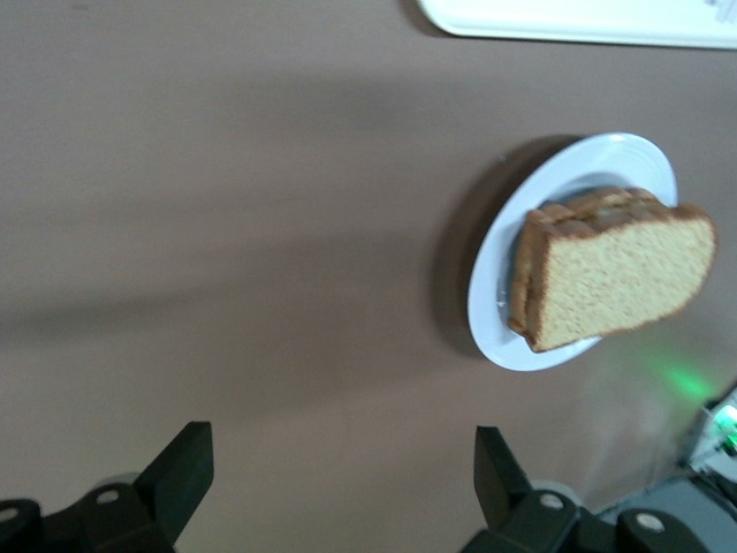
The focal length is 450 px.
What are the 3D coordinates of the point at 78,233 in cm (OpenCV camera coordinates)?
(-16.2, -2.7, 24.4)

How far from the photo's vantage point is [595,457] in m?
0.638

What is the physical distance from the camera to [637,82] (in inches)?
13.91

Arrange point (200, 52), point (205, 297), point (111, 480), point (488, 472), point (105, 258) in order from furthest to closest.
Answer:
point (111, 480) → point (205, 297) → point (105, 258) → point (200, 52) → point (488, 472)

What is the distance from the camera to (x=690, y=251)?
32.9 centimetres

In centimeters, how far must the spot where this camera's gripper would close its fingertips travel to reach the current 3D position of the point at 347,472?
29.2

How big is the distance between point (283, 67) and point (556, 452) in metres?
0.561

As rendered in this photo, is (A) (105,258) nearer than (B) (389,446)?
Yes

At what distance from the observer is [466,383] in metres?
0.440

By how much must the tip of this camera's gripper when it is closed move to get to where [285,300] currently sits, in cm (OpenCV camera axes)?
(-5.1, -4.9, 15.1)

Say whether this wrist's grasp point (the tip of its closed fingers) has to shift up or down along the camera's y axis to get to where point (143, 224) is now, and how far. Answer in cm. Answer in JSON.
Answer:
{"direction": "up", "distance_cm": 9.5}

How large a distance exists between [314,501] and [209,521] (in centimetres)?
9.8

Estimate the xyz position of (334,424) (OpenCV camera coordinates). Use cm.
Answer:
(-3.3, 12.5, 39.1)

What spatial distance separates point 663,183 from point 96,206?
41.7 cm

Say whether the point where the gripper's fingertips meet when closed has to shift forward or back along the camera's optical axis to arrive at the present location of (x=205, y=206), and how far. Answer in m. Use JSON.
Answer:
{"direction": "forward", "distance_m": 0.100}

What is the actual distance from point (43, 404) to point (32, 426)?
0.018m

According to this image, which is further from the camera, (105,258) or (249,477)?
(249,477)

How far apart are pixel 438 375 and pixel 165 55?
1.066ft

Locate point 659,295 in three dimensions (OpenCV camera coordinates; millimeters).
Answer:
(227, 11, 350)

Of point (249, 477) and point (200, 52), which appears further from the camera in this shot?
point (249, 477)

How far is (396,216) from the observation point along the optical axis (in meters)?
0.321

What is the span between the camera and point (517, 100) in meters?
0.317

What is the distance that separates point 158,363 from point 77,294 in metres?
0.068

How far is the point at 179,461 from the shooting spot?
12.6 centimetres

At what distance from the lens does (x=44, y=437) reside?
0.290 m

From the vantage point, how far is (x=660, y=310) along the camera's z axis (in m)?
0.360

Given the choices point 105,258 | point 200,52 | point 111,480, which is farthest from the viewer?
point 111,480
